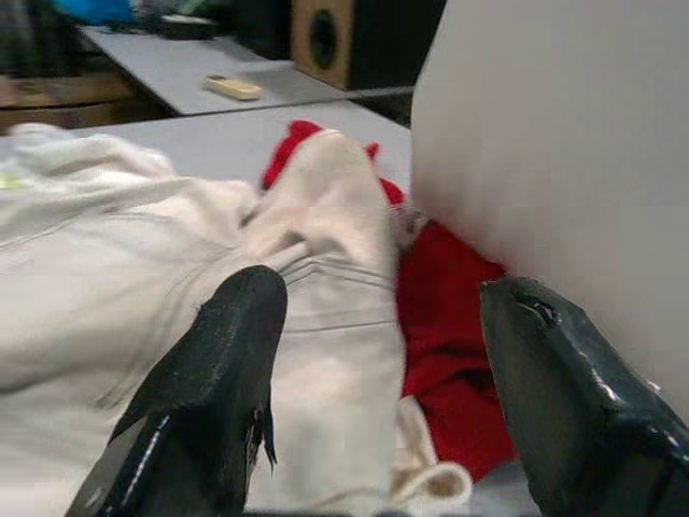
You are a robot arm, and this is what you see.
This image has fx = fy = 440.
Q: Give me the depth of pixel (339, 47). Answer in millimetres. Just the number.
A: 810
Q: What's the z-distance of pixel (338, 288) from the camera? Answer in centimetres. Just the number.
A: 26.8
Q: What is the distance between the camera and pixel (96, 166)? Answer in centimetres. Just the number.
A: 37.6
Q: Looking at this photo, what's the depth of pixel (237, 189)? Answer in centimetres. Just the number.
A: 38.8
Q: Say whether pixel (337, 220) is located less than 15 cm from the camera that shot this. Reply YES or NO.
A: NO.
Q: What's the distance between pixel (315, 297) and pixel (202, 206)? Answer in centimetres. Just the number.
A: 14.6
